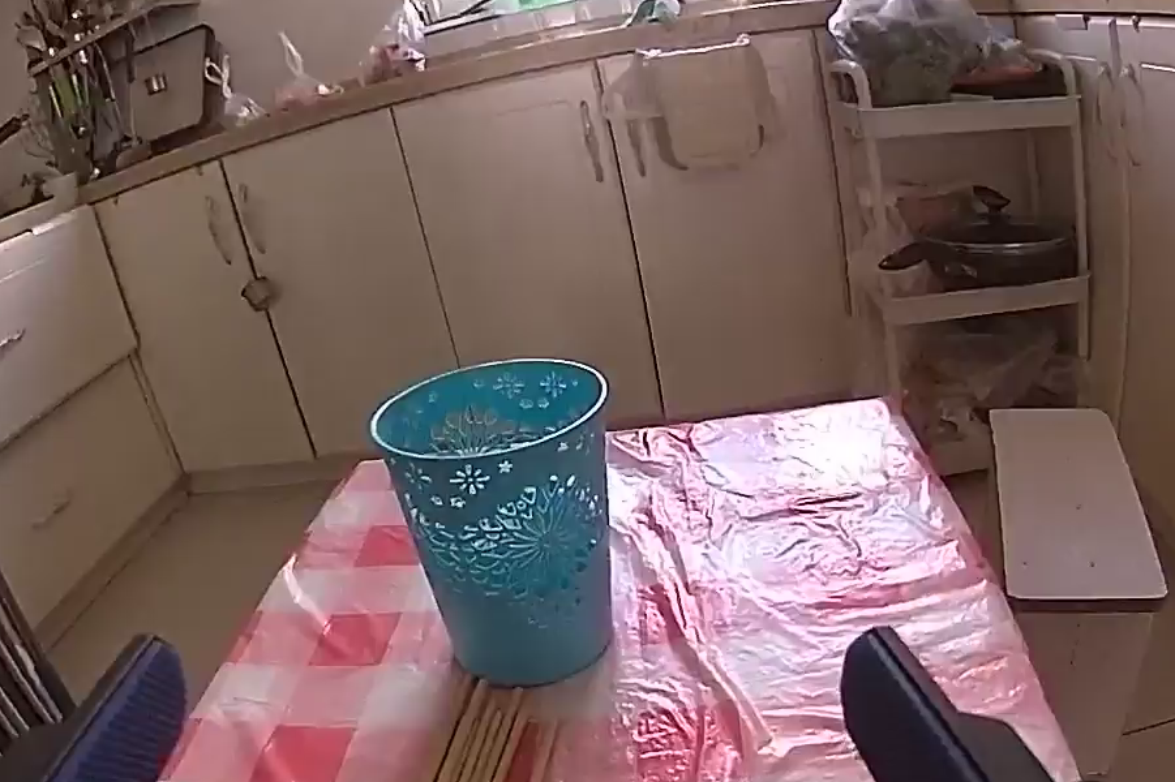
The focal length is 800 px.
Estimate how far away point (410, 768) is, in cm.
40.6
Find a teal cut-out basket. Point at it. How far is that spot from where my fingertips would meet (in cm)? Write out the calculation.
Where the fingertips would meet: at (519, 638), depth ~ 12.9 cm
Teal cut-out basket: at (515, 477), depth ~ 38.2 cm
Ahead = object depth - fingertip depth = 38.2 - 12.9 = 25.3 cm
Right of the fingertips ~ 0.1 cm
Down from the fingertips ~ -0.8 cm
Straight-line distance = sqrt(ahead**2 + right**2 + down**2) = sqrt(25.3**2 + 0.1**2 + (-0.8)**2) = 25.3 cm
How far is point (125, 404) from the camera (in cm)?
159.8
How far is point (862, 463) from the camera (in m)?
0.568
